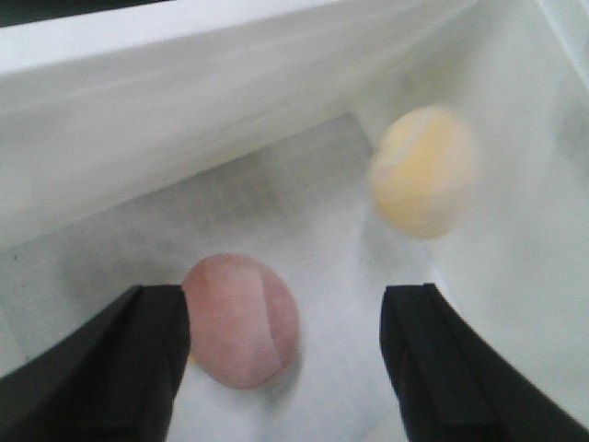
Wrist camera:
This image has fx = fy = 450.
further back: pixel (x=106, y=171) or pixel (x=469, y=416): pixel (x=106, y=171)
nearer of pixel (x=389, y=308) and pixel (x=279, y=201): pixel (x=389, y=308)
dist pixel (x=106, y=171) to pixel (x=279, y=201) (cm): 22
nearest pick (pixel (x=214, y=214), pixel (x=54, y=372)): pixel (x=54, y=372)
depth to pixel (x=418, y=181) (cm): 29
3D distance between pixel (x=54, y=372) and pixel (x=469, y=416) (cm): 7
